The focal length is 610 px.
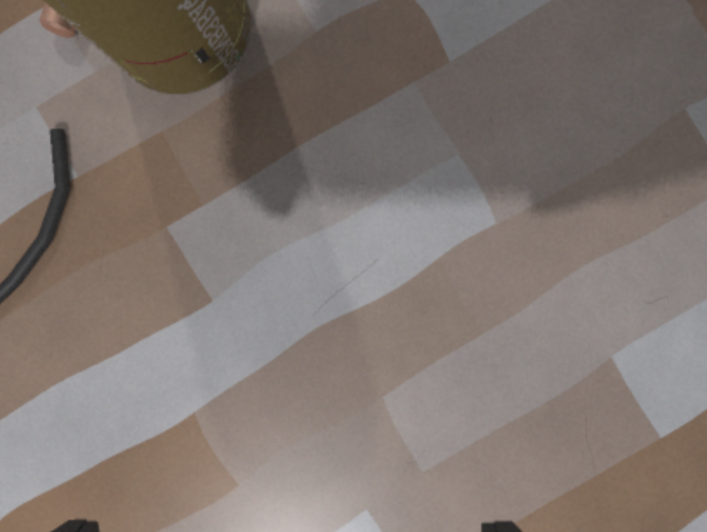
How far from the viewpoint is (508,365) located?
0.22m

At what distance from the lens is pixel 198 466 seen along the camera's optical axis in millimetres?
223

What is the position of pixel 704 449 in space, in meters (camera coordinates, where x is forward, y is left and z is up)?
(0.215, -0.125, -0.065)

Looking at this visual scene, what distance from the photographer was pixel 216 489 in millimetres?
223

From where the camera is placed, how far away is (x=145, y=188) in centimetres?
23.0

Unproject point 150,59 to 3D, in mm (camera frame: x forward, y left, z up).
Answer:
(194, 63, 64)

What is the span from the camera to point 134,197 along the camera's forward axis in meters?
0.23

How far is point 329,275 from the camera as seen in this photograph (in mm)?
225

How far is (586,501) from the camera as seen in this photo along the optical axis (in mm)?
216

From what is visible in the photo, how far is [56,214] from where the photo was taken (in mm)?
226

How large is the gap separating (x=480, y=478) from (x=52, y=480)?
0.507 ft

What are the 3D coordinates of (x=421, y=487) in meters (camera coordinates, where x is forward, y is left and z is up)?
(0.219, -0.024, -0.079)

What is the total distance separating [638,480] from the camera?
0.21 metres
